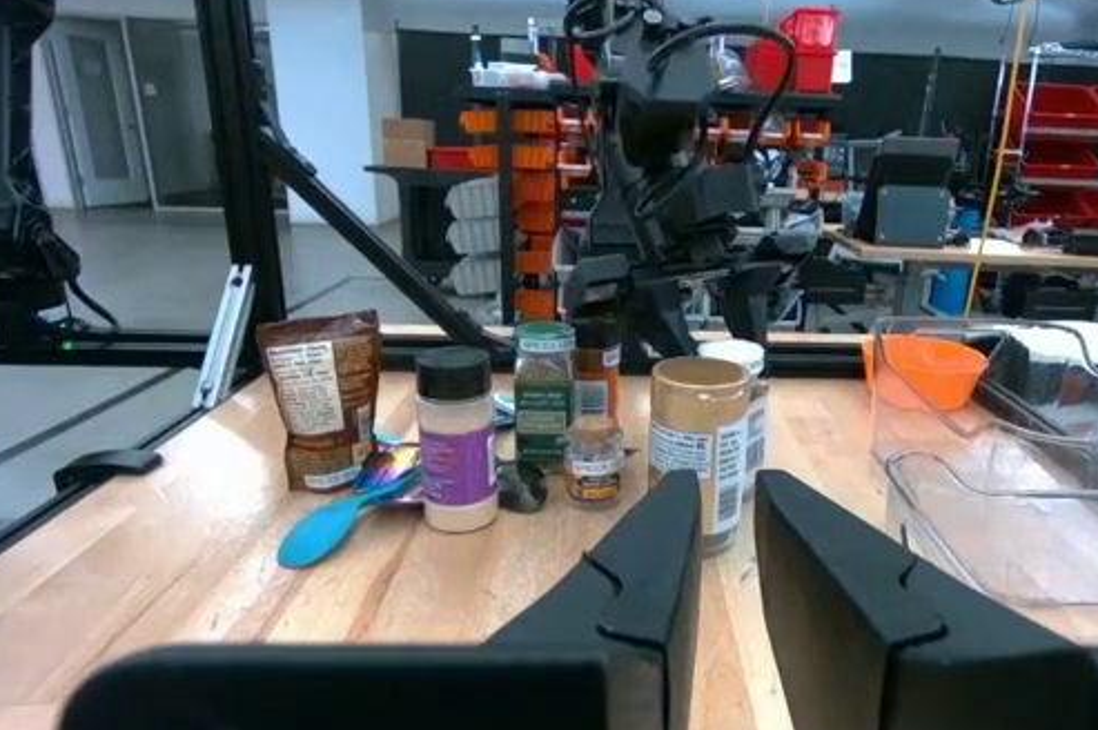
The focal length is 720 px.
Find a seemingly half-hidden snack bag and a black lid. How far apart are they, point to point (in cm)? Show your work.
Seemingly half-hidden snack bag: at (324, 348), depth ≈ 46.6 cm
Black lid: at (453, 368), depth ≈ 41.8 cm
Offset across the image ≈ 9.8 cm
Depth offset = 46.6 - 41.8 = 4.8 cm
Distance = √(offset across the image² + depth offset²) = √(9.8² + 4.8²) = 10.9 cm
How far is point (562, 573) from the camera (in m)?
0.412
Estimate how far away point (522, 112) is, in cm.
248.5
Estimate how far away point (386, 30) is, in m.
4.317
